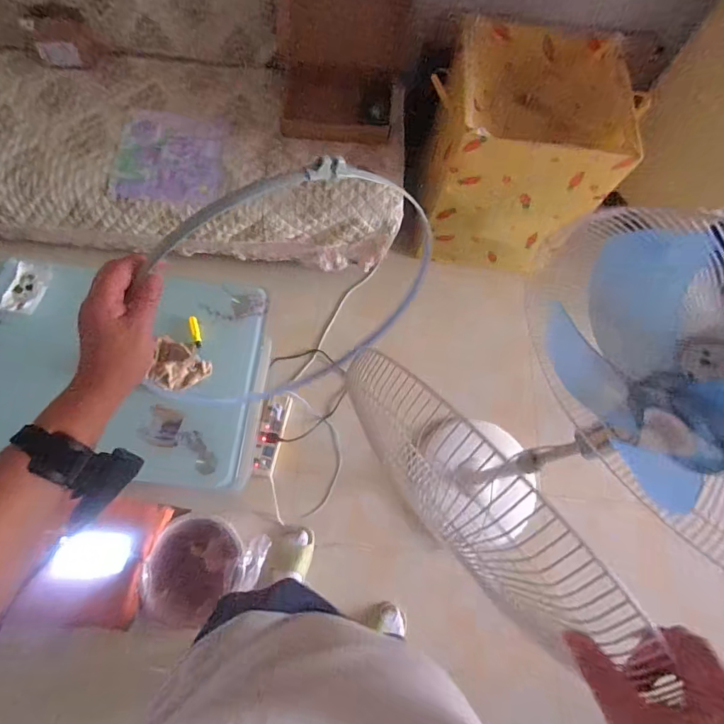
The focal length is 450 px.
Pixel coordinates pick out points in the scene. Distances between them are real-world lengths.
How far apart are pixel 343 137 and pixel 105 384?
4.370ft

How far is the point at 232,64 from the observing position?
57.54 inches

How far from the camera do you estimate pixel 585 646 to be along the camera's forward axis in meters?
0.323

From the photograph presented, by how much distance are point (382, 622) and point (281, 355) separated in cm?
88.7

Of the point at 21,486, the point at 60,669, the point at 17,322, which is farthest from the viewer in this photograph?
the point at 17,322

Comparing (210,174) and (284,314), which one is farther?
(284,314)

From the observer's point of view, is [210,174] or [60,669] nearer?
[60,669]

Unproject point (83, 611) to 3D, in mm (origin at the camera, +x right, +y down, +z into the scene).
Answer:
(-621, 552, 994)

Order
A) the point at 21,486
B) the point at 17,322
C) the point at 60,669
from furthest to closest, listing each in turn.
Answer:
the point at 17,322, the point at 60,669, the point at 21,486

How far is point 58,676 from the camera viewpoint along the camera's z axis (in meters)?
0.943

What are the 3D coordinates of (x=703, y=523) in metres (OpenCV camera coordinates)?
(0.408, 0.192, 0.569)

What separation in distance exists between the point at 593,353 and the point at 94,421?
1.768ft

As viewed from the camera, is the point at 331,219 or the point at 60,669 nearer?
the point at 60,669

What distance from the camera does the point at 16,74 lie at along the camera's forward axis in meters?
1.515

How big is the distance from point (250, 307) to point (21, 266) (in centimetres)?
61.9

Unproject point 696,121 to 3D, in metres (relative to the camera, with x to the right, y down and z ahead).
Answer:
(1.044, -0.757, 1.412)

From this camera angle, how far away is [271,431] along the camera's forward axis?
1454mm

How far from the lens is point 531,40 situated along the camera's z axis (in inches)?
51.27

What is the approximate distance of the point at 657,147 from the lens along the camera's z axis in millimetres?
1551

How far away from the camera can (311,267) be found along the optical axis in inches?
63.71

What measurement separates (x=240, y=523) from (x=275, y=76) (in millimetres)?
1451

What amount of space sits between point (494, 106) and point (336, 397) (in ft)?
3.516

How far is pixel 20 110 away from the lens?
1.465 metres
